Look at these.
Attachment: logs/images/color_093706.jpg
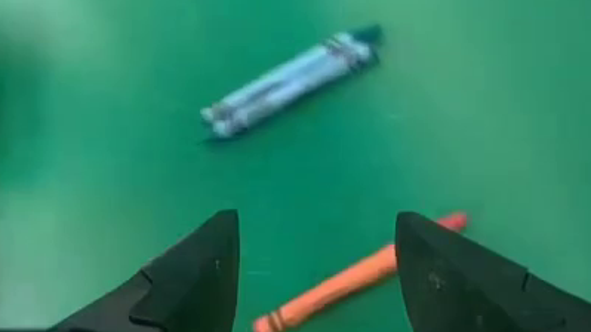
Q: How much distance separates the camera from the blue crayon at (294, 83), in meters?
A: approx. 0.215 metres
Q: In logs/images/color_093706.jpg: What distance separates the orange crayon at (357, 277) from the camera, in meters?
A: approx. 0.186 metres
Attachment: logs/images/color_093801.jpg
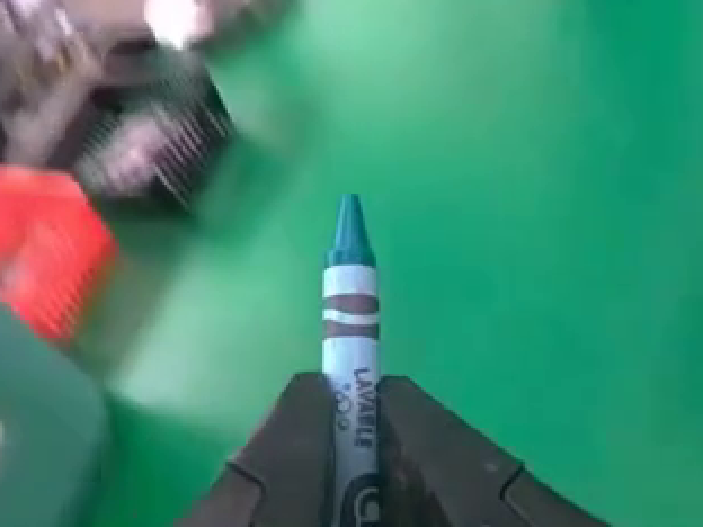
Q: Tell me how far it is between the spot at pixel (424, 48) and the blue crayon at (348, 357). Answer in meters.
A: approx. 0.420 metres
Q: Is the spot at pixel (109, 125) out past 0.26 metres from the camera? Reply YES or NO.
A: YES
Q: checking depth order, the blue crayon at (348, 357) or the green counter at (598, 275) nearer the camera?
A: the blue crayon
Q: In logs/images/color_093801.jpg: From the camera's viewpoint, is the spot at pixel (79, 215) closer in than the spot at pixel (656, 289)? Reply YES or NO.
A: NO
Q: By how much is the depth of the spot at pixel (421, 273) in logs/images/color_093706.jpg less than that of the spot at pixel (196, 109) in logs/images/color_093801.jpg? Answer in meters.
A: 0.415 metres
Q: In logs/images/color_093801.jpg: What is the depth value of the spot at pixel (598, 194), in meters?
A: approx. 0.363 metres
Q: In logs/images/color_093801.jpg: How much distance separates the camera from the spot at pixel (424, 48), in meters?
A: approx. 0.487 metres
